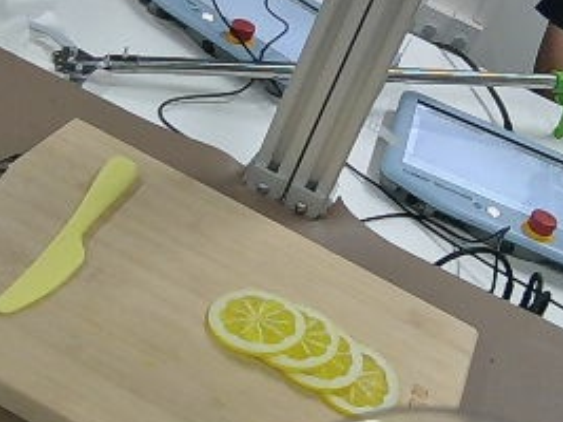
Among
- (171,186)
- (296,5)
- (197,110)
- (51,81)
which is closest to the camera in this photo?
(171,186)

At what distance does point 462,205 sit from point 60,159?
47.3 centimetres

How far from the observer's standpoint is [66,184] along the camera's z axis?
0.656 meters

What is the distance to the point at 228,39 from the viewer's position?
1.113 m

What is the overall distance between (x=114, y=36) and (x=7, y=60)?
323 mm

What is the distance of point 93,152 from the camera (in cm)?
69.3

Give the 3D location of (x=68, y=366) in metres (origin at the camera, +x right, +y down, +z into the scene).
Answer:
(-0.113, 0.082, 0.539)

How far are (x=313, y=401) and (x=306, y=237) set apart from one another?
6.52 inches

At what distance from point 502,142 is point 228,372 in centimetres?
67.4

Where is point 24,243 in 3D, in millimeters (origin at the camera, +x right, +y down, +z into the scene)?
(-153, 19, 598)

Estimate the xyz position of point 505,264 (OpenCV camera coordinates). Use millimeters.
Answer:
(224, 54, 978)

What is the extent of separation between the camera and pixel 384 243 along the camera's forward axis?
754mm

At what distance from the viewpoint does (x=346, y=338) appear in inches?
24.34

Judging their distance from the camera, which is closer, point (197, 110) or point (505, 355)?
point (505, 355)

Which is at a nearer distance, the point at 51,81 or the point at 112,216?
the point at 112,216

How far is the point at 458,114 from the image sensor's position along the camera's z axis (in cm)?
116.6

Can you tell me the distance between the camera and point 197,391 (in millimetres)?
556

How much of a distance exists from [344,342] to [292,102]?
0.605ft

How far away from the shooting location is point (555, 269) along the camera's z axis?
101.4cm

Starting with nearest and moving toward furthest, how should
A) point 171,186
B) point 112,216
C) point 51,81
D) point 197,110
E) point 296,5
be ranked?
1. point 112,216
2. point 171,186
3. point 51,81
4. point 197,110
5. point 296,5

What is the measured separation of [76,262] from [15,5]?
53.9 centimetres

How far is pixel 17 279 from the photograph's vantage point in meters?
0.573

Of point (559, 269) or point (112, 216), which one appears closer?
point (112, 216)
